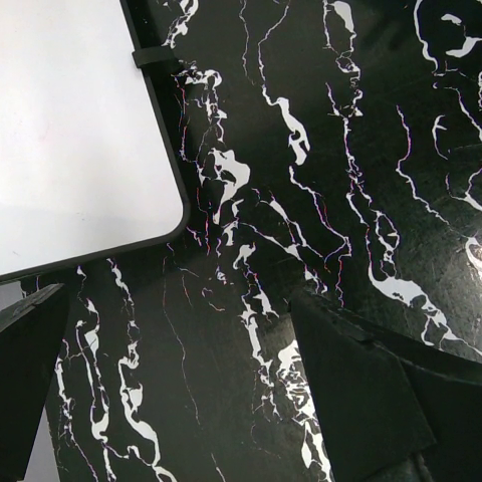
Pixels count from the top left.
With the gripper as reference, the whiteboard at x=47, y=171 sits to the left.
Looking down the gripper's axis, the fingertips are behind the whiteboard by 13.0 centimetres.
